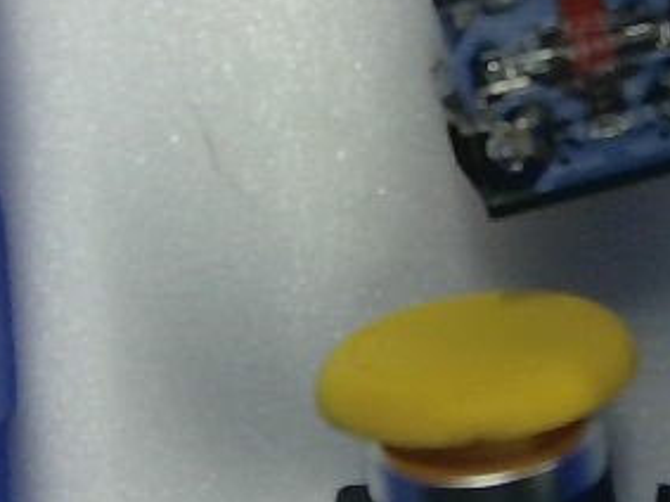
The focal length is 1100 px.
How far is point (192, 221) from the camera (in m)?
0.171
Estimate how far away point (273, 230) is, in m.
0.171
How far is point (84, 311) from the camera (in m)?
0.171
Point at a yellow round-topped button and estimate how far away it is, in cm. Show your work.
Pixel: (481, 365)
Opposite edges: (319, 387), (634, 352)
Size in pixels = √((634 − 319)² + (387 − 352)²) = 317 px
Actual size ≈ 4.2 cm
Depth = focal length × actual size / size in pixels = 1100 × 4.2 / 317 = 14.6 cm
